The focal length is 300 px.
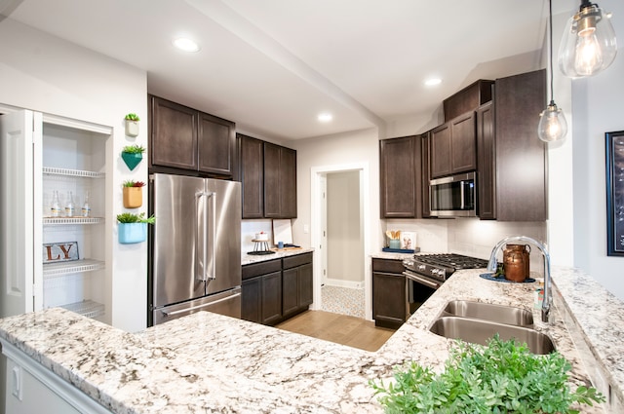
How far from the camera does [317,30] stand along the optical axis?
2137 millimetres

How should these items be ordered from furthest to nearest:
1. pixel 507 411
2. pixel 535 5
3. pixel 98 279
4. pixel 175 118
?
pixel 175 118 > pixel 98 279 > pixel 535 5 > pixel 507 411

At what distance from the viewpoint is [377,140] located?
4098 millimetres

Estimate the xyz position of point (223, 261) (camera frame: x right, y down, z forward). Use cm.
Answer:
(-87, 54, 298)

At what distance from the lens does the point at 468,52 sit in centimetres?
243

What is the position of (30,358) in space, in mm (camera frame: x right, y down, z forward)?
(-936, 506, 1007)

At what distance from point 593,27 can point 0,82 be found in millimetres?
2838

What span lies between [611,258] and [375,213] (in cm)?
239

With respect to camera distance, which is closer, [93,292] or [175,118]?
[93,292]

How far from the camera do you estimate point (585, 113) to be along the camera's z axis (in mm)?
2088

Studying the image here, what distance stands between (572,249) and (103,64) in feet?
11.4

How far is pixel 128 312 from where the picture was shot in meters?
2.22

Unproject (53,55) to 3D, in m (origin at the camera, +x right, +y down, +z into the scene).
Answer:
(-1.64, -0.96, 1.92)

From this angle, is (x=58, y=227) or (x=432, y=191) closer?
(x=58, y=227)

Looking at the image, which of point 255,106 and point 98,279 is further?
point 255,106

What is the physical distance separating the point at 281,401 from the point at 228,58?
2258mm

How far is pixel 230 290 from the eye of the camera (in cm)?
307

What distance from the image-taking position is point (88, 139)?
7.64ft

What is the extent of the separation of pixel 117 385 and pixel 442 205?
3.21m

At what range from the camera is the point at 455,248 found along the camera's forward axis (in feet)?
12.1

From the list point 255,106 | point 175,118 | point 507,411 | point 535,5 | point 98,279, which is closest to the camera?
point 507,411

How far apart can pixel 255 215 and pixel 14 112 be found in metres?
2.51

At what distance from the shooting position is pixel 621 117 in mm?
2002
